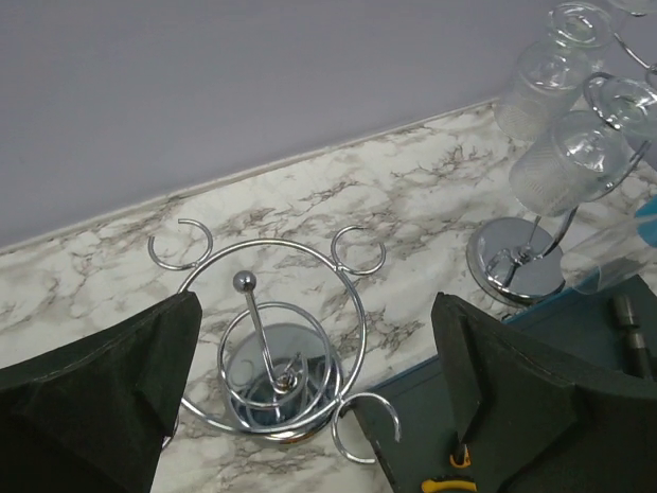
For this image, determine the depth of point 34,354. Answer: The camera is 0.508 m from point 34,354.
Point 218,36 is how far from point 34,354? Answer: About 0.444 m, straight-line.
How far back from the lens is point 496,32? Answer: I'd say 0.680 m.
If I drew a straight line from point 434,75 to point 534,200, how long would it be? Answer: ~0.414 m
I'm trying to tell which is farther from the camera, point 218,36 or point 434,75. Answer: Point 434,75 is the more distant one.
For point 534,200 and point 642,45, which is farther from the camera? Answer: Point 642,45 is the farther one.
